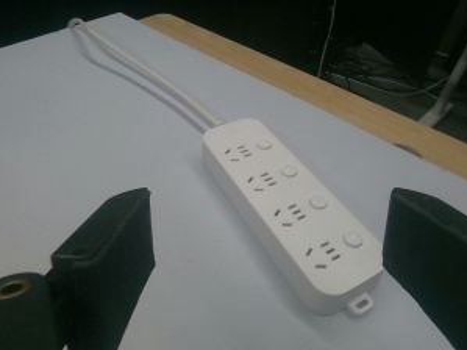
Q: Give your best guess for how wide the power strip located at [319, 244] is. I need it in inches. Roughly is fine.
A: That'd be about 3 in.
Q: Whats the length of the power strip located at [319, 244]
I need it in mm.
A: Somewhere around 203 mm.
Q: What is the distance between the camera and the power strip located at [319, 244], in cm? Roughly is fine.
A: Somewhere near 25 cm.
